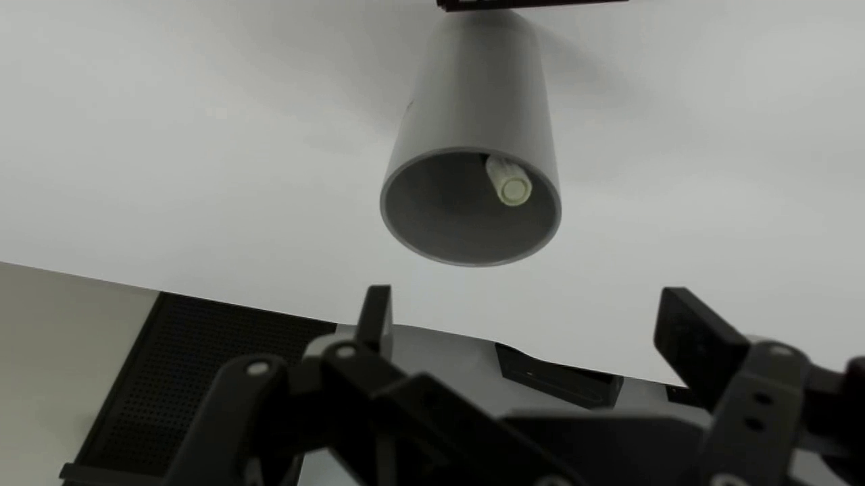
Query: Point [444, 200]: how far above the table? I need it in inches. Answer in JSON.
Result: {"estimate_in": 3.9}
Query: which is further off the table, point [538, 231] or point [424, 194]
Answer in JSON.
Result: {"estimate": "point [538, 231]"}
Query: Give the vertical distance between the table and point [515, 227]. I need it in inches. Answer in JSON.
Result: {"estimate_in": 4.6}
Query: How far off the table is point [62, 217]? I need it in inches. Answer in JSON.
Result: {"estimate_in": 0.0}
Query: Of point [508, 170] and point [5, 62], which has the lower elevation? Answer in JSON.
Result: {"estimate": "point [5, 62]"}
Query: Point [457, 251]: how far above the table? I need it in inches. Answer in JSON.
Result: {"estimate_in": 4.8}
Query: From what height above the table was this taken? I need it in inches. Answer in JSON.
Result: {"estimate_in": 10.8}
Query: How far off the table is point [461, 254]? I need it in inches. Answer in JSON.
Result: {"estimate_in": 4.9}
